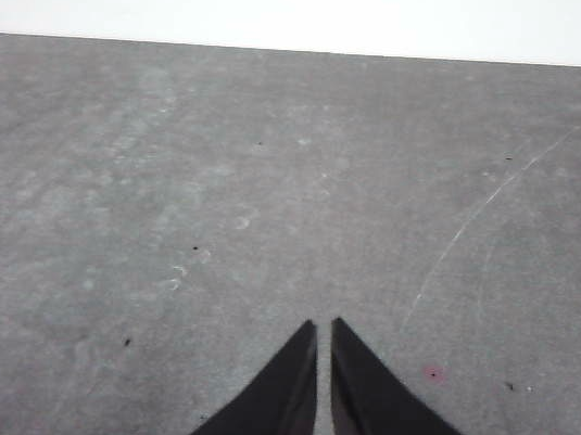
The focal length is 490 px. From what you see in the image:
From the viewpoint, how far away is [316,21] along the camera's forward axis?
63.6 cm

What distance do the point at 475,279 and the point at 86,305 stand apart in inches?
9.07

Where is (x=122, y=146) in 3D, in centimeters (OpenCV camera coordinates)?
(-14.7, -6.2, 44.1)

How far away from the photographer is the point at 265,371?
9.4 cm

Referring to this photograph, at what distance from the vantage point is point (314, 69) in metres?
0.613

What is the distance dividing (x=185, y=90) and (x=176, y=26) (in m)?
0.165

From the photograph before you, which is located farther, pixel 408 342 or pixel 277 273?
pixel 277 273

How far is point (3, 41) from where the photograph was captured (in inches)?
26.99

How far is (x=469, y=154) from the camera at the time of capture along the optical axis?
1.422ft

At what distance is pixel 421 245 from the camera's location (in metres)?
0.327

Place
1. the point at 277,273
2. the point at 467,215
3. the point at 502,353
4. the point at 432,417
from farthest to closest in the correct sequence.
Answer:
the point at 467,215 > the point at 277,273 > the point at 502,353 > the point at 432,417

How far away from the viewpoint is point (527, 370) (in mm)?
244

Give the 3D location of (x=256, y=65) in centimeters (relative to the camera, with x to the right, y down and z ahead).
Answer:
(-4.2, -19.2, 62.1)

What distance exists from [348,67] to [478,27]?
0.566ft

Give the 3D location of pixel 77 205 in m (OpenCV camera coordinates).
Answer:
(-0.153, -0.009, 0.366)

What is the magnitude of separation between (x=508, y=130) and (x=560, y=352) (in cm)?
28.2

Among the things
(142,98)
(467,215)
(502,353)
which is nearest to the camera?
(502,353)

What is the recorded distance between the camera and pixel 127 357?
25.5 centimetres

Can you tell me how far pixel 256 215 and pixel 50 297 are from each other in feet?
0.456

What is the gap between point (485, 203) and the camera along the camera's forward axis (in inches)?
14.55

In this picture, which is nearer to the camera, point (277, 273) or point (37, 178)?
point (277, 273)

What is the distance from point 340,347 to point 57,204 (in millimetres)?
321

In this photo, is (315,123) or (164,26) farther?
(164,26)
